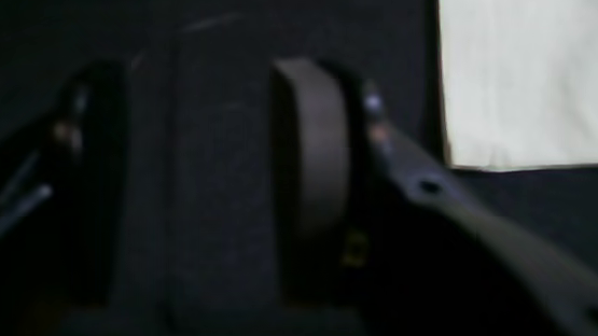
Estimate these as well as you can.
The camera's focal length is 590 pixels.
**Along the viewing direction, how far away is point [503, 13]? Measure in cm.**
23.7cm

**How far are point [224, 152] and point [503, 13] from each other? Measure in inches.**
4.8in

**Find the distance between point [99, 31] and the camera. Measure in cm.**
24.7cm

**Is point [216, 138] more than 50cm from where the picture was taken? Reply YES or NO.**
NO

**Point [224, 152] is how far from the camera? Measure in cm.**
23.2cm

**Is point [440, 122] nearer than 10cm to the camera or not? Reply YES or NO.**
NO

